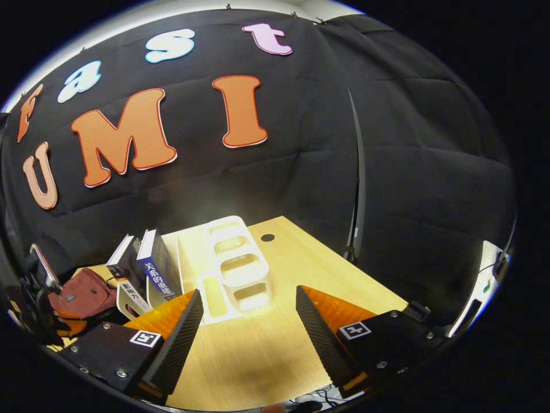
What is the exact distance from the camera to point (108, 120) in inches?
13.56

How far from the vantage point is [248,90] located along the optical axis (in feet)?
1.88

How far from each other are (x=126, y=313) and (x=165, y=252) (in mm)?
221

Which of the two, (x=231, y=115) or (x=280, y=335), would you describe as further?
(x=231, y=115)

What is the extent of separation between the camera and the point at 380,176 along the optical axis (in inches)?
31.04

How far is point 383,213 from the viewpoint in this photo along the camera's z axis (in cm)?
84.0

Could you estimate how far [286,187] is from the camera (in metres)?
0.83

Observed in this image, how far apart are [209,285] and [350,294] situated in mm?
392

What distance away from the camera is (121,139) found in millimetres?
396

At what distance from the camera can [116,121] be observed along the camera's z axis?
0.36 metres

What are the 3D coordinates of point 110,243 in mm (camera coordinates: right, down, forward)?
(-674, 176, 522)

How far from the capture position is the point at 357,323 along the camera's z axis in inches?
2.85

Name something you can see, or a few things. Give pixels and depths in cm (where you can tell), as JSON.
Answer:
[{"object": "blue book", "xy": [156, 269], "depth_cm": 27.7}, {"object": "schoolbag", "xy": [82, 295]}, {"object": "bookshelf", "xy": [240, 264], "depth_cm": 38.7}]

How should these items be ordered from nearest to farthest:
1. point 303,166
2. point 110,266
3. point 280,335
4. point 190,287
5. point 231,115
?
point 110,266 < point 280,335 < point 190,287 < point 231,115 < point 303,166

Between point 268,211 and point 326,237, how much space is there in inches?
18.64

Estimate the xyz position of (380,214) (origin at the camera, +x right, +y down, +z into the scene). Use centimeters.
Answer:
(56.3, 4.1, 85.6)

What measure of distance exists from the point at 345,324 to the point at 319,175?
858mm

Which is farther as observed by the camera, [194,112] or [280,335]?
[194,112]
